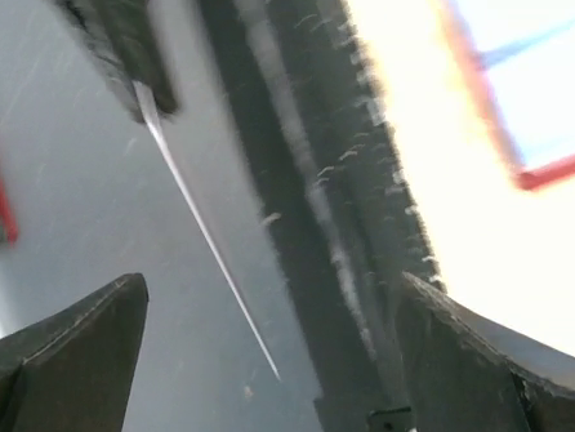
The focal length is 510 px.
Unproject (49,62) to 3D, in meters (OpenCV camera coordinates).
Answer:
(-0.214, -0.138, 0.448)

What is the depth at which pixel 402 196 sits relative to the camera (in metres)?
0.34

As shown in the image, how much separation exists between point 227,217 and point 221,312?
0.271ft

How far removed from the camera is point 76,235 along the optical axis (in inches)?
18.86

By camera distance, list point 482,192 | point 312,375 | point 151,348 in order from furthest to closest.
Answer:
point 151,348 → point 312,375 → point 482,192

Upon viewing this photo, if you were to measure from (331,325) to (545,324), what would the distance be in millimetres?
140

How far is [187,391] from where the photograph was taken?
0.46 meters

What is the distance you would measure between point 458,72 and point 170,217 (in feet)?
0.81

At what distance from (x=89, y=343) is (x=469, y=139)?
26.9 cm

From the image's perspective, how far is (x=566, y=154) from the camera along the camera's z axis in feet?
0.94

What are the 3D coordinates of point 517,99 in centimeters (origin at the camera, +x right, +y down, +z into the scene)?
(13.0, -6.6, 29.0)

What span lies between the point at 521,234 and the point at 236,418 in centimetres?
27.8

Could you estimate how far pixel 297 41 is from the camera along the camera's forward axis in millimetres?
343

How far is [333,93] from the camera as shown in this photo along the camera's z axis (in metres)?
0.34

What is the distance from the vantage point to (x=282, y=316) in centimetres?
39.1

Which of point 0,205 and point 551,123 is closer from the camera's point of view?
point 551,123

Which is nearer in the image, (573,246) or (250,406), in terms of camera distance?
(573,246)

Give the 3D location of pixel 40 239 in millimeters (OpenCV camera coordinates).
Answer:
(-251, 24, 506)

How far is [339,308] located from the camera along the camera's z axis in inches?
14.48

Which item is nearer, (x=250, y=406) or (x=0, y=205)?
(x=250, y=406)

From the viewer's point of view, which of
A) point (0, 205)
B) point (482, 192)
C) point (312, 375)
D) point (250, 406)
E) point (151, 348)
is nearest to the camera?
point (482, 192)

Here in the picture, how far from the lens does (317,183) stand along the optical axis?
14.07 inches

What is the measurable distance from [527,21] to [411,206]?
0.12m
